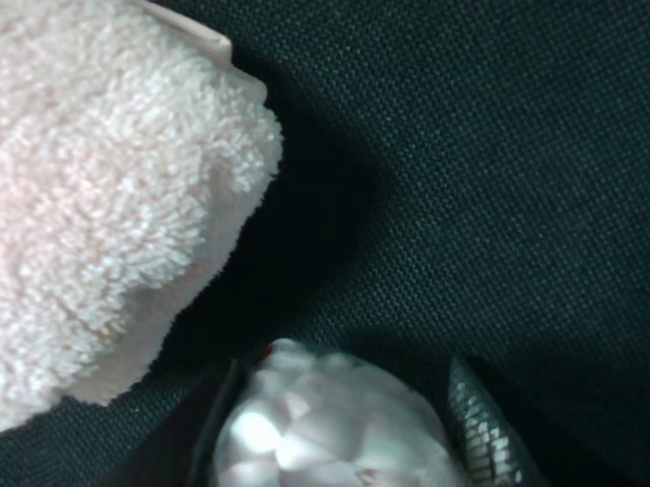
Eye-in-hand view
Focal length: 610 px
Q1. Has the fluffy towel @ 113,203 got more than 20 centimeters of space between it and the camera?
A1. No

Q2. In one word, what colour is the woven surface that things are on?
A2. Black

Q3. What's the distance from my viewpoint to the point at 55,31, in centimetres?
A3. About 9.6 centimeters.

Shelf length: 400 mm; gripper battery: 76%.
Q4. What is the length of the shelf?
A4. The shelf is 400 mm long.

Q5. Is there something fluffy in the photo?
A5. Yes, there is.

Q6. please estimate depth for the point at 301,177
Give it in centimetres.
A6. The point at 301,177 sits about 16.5 centimeters away.

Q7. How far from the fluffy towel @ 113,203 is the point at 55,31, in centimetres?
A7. My estimate is 2.9 centimeters.

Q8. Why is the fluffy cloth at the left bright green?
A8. The fluffy cloth isn't bright green; it's pale pink.

